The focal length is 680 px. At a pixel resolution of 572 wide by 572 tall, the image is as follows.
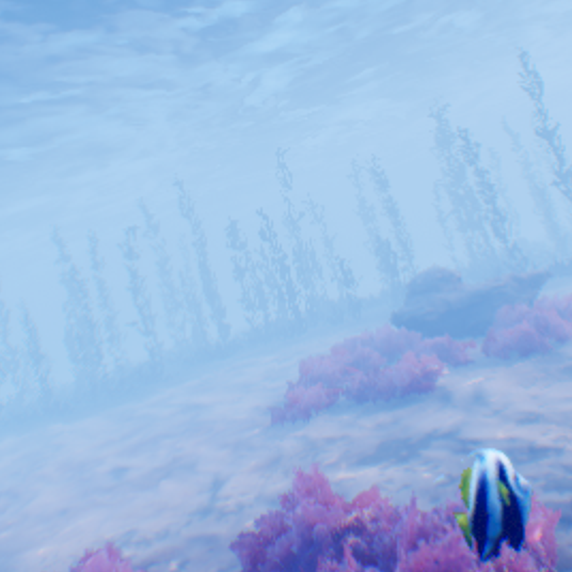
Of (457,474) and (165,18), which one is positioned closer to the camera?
(457,474)

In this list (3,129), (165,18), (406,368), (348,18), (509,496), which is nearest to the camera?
(509,496)

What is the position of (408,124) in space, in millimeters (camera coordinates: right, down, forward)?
(11794, -15714, 63738)

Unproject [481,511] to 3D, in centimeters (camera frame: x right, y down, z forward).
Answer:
(108, 117, 415)

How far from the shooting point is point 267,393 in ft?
59.9

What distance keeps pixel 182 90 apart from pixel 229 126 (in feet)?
35.5

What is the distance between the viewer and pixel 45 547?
433 inches

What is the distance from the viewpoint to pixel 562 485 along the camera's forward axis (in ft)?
24.0

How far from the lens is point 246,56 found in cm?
3024

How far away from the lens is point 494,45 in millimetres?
41763

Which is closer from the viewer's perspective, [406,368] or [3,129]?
[406,368]

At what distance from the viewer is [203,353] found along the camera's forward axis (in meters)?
32.4

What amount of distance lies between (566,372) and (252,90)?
93.6 ft

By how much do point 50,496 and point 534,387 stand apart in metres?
9.23

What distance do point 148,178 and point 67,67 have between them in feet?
90.6

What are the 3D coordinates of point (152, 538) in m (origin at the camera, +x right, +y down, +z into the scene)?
(-1.71, 3.08, 9.81)

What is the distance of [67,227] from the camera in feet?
217

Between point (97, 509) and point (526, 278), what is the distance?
11.7 m

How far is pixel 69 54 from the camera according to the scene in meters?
24.3

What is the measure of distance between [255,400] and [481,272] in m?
15.8

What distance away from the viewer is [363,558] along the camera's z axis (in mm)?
6210

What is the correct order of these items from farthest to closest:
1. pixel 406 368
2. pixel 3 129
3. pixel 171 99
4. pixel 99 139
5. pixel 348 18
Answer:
pixel 99 139
pixel 171 99
pixel 3 129
pixel 348 18
pixel 406 368

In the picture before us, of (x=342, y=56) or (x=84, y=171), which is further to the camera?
(x=84, y=171)
